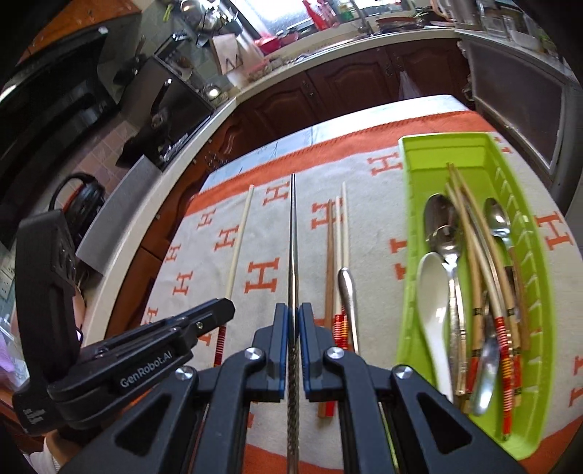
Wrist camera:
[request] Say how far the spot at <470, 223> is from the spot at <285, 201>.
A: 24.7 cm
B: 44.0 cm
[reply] A
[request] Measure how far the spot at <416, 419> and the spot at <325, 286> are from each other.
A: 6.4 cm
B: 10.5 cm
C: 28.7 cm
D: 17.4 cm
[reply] D
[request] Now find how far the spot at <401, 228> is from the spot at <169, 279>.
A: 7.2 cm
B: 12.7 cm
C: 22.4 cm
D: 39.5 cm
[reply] D
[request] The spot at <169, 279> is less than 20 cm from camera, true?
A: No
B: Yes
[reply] A
